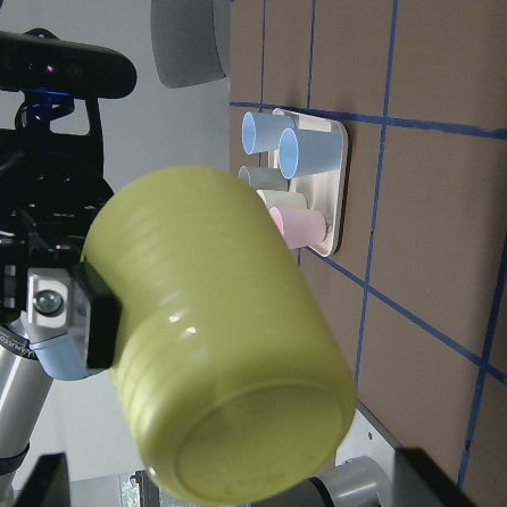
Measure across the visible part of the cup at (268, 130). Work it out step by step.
Real size ≈ 6.5 cm
Endpoints: (268, 114), (268, 150)
Size in the image = 150 - 114 = 36 px
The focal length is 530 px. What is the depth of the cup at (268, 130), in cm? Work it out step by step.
Depth = focal length × real size / size in the image = 530 × 6.5 / 36 = 95.7 cm
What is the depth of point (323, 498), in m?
0.723
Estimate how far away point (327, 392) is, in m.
0.132
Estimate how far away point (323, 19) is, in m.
0.844
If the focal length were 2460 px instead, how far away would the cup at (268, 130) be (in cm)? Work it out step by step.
Depth = focal length × real size / size in the image = 2460 × 6.5 / 36 = 444.2 cm
